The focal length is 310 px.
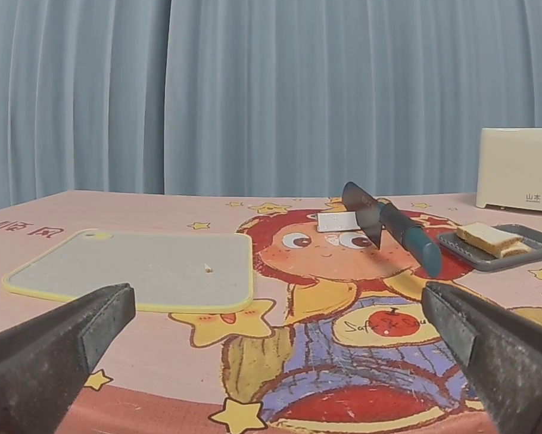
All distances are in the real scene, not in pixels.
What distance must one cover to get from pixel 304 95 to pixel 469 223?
2.661ft

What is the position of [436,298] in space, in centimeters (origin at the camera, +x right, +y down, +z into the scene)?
(4.8, 2.6, 8.7)

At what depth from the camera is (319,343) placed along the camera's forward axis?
22.3 cm

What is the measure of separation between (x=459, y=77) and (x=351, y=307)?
121.4 cm

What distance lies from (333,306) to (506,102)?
4.376ft

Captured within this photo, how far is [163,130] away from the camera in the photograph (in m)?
1.143

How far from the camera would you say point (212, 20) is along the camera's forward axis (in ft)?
3.413

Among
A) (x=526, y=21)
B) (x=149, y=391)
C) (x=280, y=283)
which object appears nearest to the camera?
(x=149, y=391)

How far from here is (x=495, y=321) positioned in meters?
0.065

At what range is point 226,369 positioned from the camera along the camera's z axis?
196 millimetres

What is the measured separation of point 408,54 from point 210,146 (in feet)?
2.826

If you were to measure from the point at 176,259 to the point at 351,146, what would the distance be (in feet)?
3.072

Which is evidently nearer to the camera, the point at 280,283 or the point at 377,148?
the point at 280,283

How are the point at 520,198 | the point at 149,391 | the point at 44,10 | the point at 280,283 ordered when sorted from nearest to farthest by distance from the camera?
the point at 149,391 → the point at 280,283 → the point at 520,198 → the point at 44,10

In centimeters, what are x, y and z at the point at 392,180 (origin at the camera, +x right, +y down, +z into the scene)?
(48.0, -13.1, 118.1)

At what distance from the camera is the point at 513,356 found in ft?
0.181

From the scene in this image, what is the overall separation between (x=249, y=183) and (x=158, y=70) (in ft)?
1.933

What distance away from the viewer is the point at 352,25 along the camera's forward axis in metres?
1.020

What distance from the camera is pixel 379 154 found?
44.86 inches

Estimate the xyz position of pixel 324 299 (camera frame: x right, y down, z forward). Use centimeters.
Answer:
(4.7, 7.5, 28.3)

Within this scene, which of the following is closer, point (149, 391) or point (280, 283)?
point (149, 391)

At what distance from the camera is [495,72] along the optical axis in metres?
1.029
